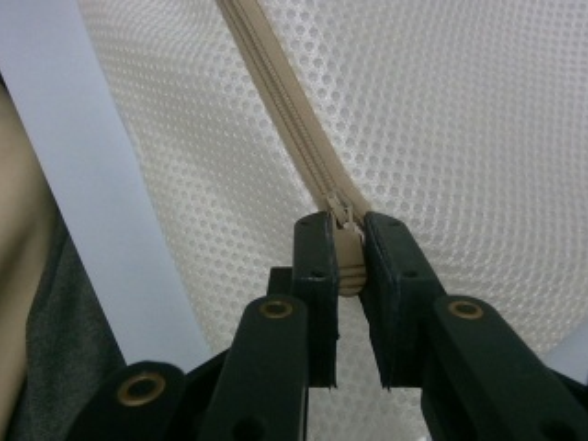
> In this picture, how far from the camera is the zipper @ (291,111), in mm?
about 105 mm
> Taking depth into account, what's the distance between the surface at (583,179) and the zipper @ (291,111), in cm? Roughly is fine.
about 10 cm
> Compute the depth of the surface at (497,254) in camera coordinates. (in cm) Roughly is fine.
about 11 cm
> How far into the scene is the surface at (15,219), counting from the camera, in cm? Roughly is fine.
about 22 cm
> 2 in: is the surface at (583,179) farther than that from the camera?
yes
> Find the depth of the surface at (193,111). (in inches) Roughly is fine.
about 5 in
